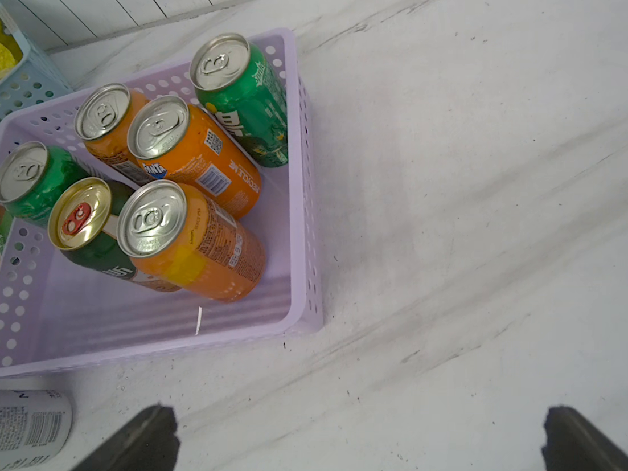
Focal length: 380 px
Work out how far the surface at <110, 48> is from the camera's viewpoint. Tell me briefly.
Roughly 58.0 cm.

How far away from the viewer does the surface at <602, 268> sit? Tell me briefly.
Roughly 26.7 cm.

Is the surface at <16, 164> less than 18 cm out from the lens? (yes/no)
no

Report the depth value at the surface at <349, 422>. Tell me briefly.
Looks like 30.0 cm.

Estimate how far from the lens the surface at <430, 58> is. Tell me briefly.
38.2 cm, roughly.

